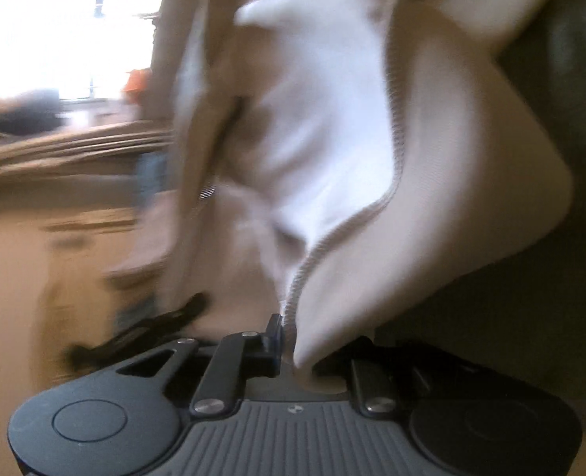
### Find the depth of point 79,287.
4.2 ft

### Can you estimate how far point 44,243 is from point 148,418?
6.5 ft

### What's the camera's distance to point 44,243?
4.3 ft

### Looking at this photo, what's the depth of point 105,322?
4.0 ft

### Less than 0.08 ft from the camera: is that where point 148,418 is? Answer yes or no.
No

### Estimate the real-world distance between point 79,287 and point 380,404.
5.6 ft

